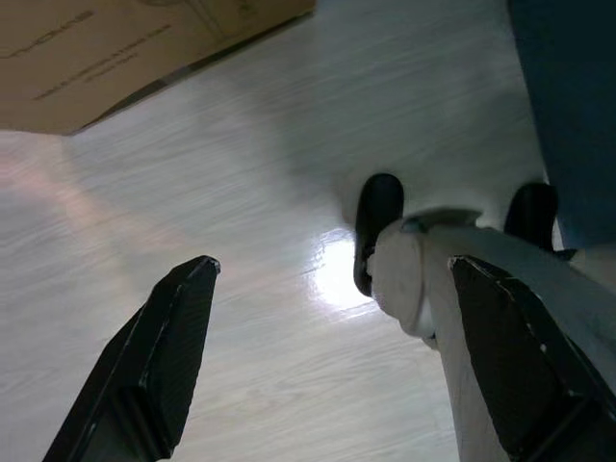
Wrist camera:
**Question:** what depth is the point at (487, 287) at
Report lengths in centimetres. A rough figure will do.
**Answer:** 9 cm.

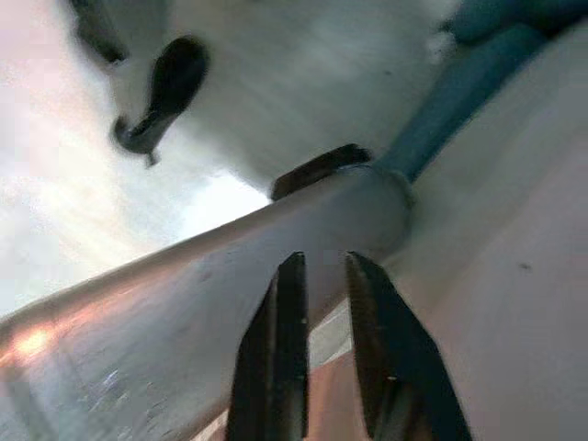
**Question:** what depth is the point at (221, 56) at
Report lengths in centimetres. A rough figure will do.
**Answer:** 52 cm.

